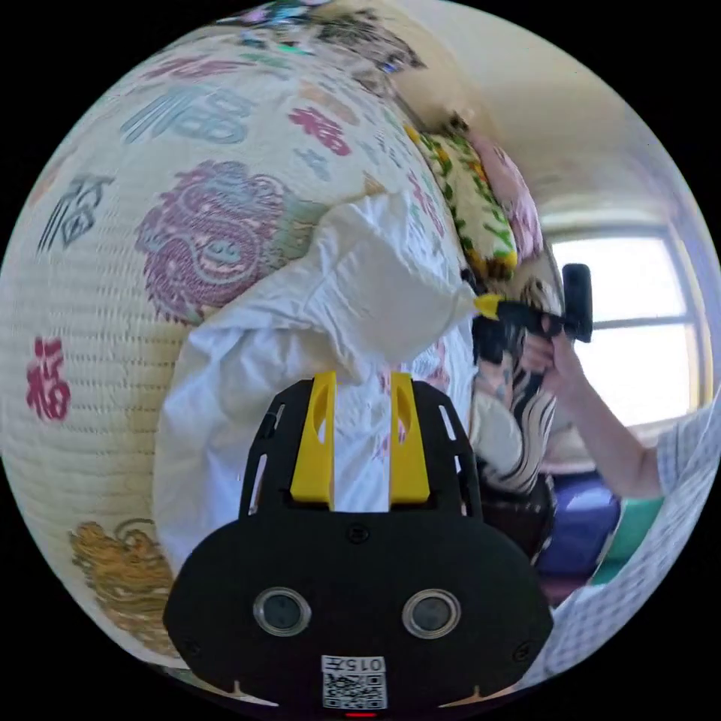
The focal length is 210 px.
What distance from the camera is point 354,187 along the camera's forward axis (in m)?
0.250

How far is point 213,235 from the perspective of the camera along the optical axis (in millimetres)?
114

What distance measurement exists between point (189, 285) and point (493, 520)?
1150mm

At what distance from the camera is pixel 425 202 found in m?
0.528

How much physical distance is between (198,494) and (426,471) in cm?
13.3

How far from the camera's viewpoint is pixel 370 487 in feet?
0.729

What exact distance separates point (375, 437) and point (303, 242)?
222 millimetres

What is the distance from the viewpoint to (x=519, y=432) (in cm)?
66.6

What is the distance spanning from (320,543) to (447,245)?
0.821m

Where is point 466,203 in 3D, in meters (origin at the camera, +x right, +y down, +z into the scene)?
(0.535, -0.878, 0.842)

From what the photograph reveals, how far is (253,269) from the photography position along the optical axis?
14.3cm

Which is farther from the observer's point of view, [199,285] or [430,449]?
[199,285]

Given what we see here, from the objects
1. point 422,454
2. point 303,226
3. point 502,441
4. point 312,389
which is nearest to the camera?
point 422,454

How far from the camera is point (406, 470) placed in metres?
0.068

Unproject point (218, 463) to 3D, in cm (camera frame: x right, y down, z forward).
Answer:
(-9.3, 6.0, 10.6)

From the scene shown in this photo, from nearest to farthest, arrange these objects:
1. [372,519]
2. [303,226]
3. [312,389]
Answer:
1. [372,519]
2. [312,389]
3. [303,226]

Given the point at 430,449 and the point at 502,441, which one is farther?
the point at 502,441

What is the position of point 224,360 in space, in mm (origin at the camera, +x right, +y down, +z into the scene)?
(-95, -5, 124)

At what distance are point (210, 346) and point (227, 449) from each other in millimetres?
67

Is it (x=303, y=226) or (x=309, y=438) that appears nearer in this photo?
(x=309, y=438)

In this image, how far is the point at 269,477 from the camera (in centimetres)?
6.4

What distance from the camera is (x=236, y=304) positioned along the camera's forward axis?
124mm

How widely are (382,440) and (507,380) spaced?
774 mm
